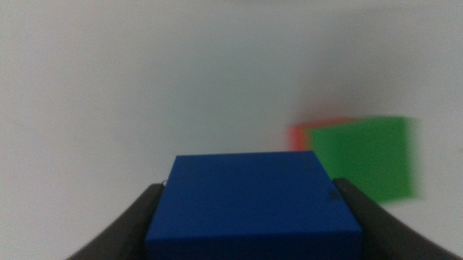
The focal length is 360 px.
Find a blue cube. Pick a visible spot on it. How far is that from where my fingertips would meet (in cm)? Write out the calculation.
Where the fingertips would meet: pixel (254, 204), depth ≈ 11.9 cm
Blue cube: pixel (252, 206), depth ≈ 9.8 cm
Ahead = object depth - fingertip depth = 9.8 - 11.9 = -2.1 cm
Right of the fingertips ≈ -0.1 cm
Down from the fingertips ≈ -0.5 cm
Total distance = sqrt(ahead^2 + right^2 + down^2) = sqrt((-2.1)^2 + (-0.1)^2 + (-0.5)^2) = 2.2 cm
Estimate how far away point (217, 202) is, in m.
0.10
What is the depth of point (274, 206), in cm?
9.8
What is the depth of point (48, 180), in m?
0.30
